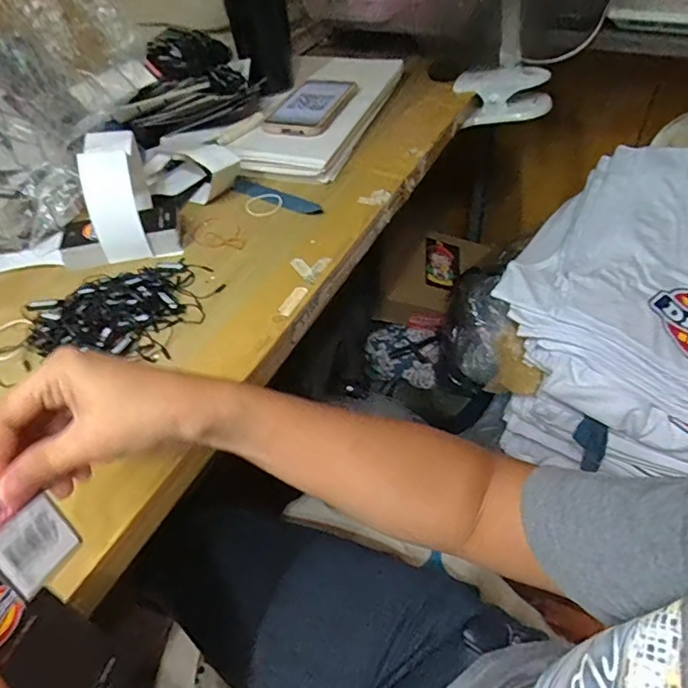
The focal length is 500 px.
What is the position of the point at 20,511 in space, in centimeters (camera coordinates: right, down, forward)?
(-15.4, 8.0, 24.1)

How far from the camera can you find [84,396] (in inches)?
9.48

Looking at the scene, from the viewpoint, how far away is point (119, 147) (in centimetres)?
47.1

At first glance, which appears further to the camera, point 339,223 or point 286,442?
point 339,223

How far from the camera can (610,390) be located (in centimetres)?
70.4

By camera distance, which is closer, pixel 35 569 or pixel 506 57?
pixel 35 569

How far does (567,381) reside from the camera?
2.336ft

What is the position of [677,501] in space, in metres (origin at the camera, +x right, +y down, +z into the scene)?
(0.155, 0.073, 0.235)

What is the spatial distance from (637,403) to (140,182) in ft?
2.270

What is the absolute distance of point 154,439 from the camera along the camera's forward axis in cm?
24.8

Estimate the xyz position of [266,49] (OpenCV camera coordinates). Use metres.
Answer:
(-0.104, -0.394, 0.673)

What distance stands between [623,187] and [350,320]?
20.57 inches

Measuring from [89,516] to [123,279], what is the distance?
0.727ft

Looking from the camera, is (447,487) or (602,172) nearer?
(447,487)

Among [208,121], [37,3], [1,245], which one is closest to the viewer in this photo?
[37,3]

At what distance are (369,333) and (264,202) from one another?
499mm

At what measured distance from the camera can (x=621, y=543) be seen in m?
0.242

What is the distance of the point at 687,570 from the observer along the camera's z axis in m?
0.215

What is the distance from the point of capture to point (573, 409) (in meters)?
0.735

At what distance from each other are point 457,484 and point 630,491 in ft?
0.310

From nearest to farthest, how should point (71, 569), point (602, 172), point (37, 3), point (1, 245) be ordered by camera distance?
point (71, 569)
point (37, 3)
point (1, 245)
point (602, 172)

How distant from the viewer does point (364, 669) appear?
1.351 ft

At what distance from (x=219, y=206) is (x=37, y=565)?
1.318ft
